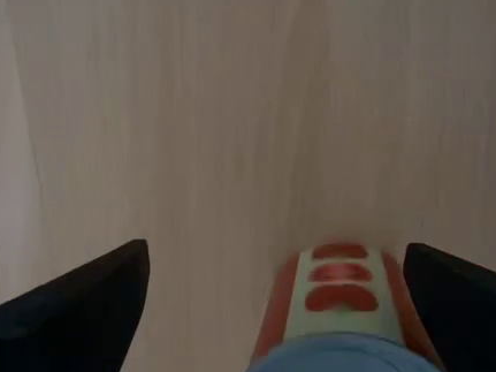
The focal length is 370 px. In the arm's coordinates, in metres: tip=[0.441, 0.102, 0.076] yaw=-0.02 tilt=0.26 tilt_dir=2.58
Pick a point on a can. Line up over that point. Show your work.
Can: at (342, 321)
Where the gripper would land: (299, 227)
Gap right in the picture ~ 0.017 m
Gap up in the picture ~ -0.010 m
Picture right, in the arm's axes = (cos(yaw), sin(yaw)) = (cos(-0.02), sin(-0.02)) = (1.000, -0.020)
Picture up, in the arm's axes = (-sin(yaw), cos(yaw)) = (0.020, 1.000)
Move = gap right * picture right + gap up * picture up = 0.017 * (1.000, -0.020) + (-0.010) * (0.020, 1.000) = (0.017, -0.010) m
Target = tip + move = (0.441, 0.102) + (0.017, -0.010) = (0.458, 0.092) m
Length of the move = sqrt(0.017**2 + (-0.010)**2) = 0.01972 m
Lined up before the move (within 0.02 m)? 0.01972 < 0.02, so yes
